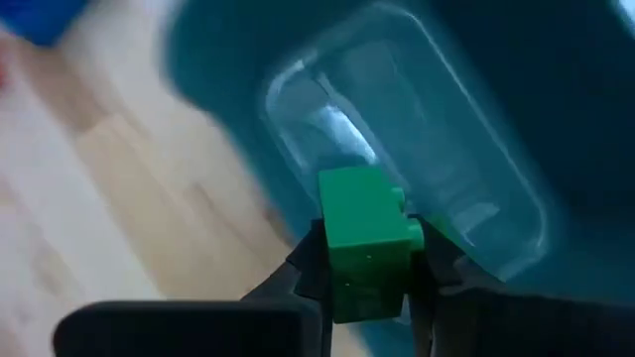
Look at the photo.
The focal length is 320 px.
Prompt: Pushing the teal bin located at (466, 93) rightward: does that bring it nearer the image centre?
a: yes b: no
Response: b

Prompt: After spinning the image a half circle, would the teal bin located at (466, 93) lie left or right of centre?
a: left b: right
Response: a

